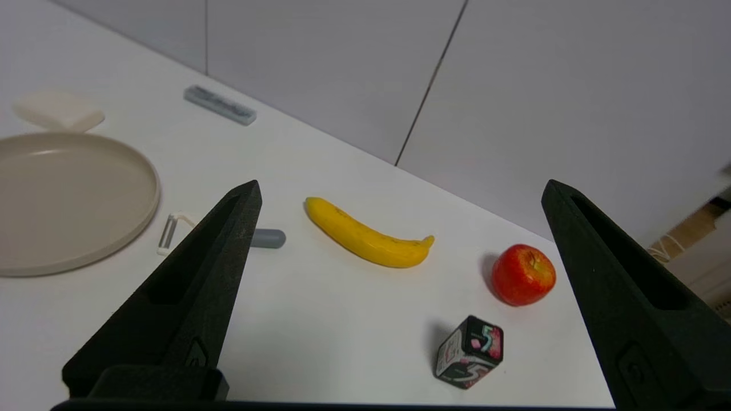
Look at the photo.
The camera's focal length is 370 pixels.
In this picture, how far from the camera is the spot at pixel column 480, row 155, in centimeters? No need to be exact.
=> 63 cm.
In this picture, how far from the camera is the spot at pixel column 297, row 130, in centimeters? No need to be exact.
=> 69 cm.
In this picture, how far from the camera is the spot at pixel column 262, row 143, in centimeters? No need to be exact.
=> 63 cm.
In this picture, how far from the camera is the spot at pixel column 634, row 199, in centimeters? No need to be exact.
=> 59 cm.
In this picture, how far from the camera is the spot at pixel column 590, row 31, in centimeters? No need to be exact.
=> 47 cm.
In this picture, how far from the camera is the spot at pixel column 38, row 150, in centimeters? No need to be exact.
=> 47 cm.
